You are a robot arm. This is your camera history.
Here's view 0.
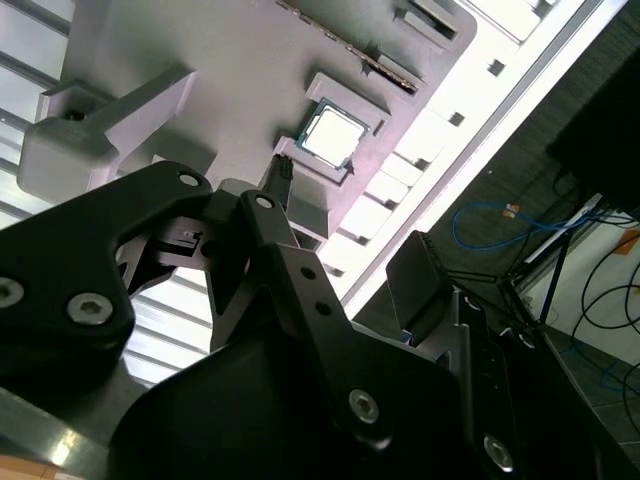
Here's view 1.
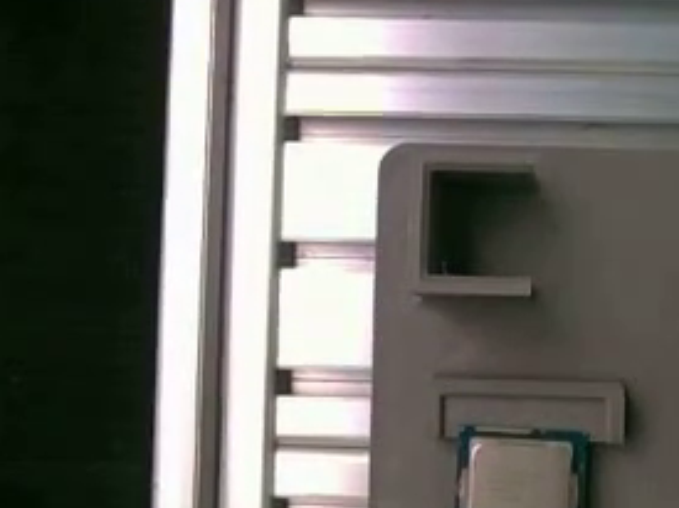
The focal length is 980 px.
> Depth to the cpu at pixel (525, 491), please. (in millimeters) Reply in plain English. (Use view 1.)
Relative to the camera, the cpu at pixel (525, 491) sits at a depth of 274 mm.
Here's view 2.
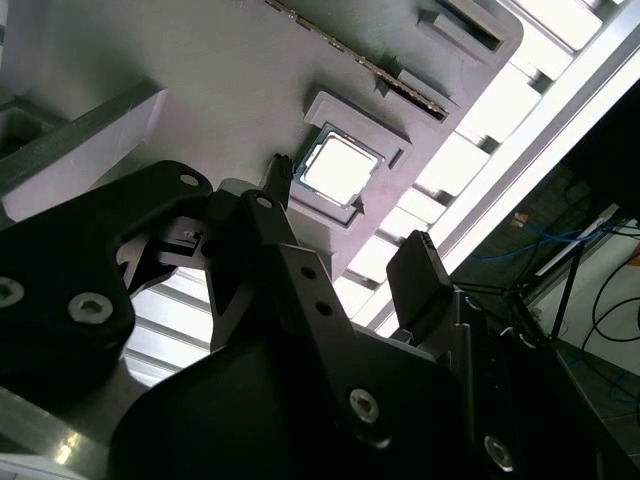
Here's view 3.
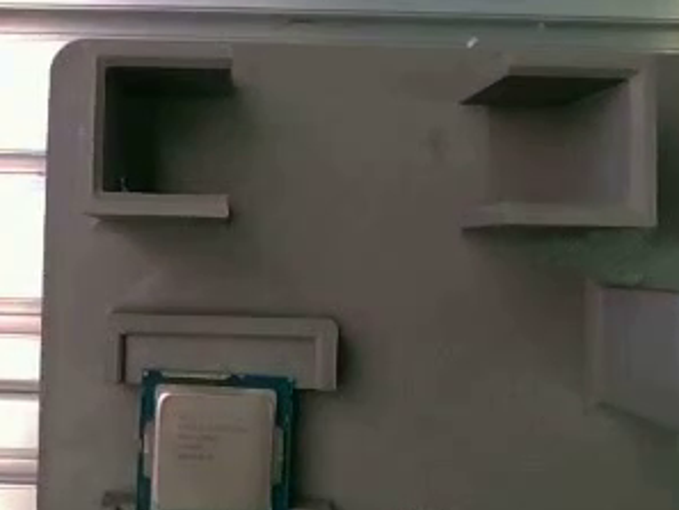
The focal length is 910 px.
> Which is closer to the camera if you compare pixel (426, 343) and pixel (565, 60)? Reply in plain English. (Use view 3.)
For pixel (426, 343) versus pixel (565, 60), closer to the camera is pixel (565, 60).
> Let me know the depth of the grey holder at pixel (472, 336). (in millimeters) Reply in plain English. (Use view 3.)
The camera sees the grey holder at pixel (472, 336) at a depth of 244 mm.
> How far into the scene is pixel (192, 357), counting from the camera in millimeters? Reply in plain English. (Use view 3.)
The distance from the camera to pixel (192, 357) is 225 mm.
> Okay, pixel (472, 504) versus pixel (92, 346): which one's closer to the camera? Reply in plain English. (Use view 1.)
Of pixel (472, 504) and pixel (92, 346), the lower depth value goes to pixel (472, 504).
